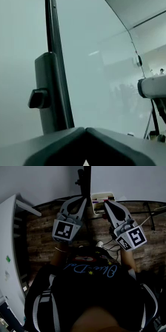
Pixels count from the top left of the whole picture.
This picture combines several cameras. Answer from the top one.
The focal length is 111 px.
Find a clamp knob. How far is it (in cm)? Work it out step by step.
Position in the image: (40, 100)
Endpoints: (29, 98), (50, 98)
Apparent span = 50 − 29 = 21 px
True span ≈ 2.2 cm
Distance = focal length × true span / apparent span = 111 × 2.2 / 21 = 11.6 cm
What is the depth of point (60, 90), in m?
0.126
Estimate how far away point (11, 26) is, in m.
0.586
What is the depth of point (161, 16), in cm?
186.5
